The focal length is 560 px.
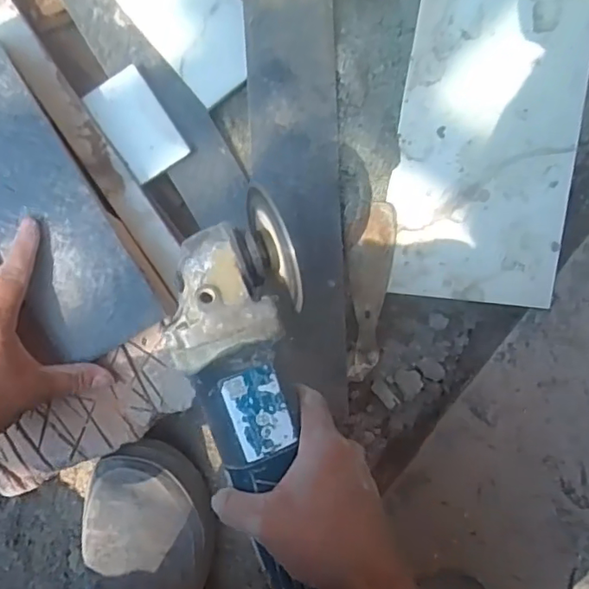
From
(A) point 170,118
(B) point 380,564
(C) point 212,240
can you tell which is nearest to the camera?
(B) point 380,564

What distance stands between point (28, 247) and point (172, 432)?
0.692 feet

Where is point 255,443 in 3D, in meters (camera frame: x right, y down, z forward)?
(-0.025, 0.096, 0.361)

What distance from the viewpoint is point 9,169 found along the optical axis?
426 millimetres

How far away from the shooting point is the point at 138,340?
0.45 m

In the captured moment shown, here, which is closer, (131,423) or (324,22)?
(131,423)

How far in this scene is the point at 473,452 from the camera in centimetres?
53.3

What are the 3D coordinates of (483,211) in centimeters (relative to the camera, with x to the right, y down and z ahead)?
(17.5, -7.7, 51.6)

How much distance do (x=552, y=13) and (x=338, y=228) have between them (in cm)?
27.0

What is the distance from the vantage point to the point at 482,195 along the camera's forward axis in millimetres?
514

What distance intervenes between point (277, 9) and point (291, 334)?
0.954 feet

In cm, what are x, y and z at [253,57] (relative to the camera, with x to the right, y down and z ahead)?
(-3.6, -21.1, 50.3)

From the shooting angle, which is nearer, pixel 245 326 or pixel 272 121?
pixel 245 326

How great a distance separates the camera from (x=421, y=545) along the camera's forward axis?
51.8 centimetres

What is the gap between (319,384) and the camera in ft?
1.64

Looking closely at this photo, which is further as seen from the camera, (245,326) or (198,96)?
(198,96)

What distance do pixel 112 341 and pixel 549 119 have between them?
0.43 meters

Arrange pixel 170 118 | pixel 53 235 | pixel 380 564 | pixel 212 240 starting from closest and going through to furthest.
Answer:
pixel 380 564 < pixel 212 240 < pixel 53 235 < pixel 170 118

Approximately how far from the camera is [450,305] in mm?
582

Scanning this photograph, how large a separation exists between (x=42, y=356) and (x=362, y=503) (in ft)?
0.86

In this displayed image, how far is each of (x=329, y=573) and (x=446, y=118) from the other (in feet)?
1.27

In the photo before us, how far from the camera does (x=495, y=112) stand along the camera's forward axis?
0.51 metres

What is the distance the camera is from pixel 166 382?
0.46 metres
